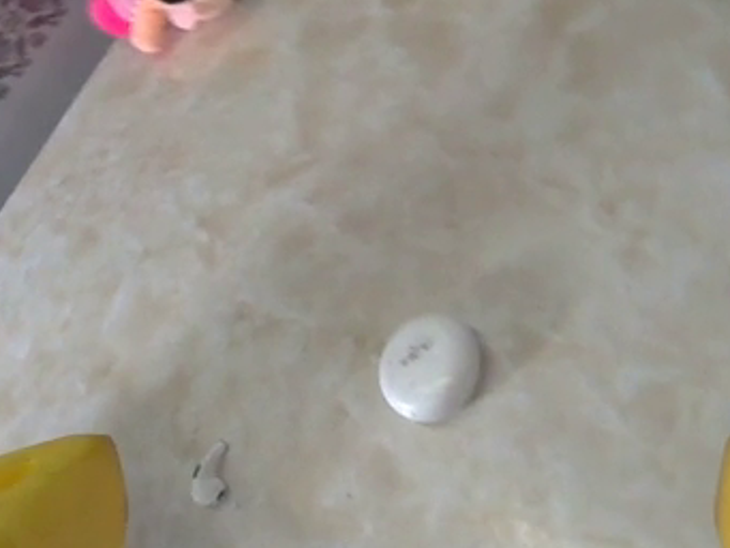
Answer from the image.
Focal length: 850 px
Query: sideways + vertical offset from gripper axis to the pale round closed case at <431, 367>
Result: right by 7mm and down by 172mm
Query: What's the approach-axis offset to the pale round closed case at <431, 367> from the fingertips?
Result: 226mm
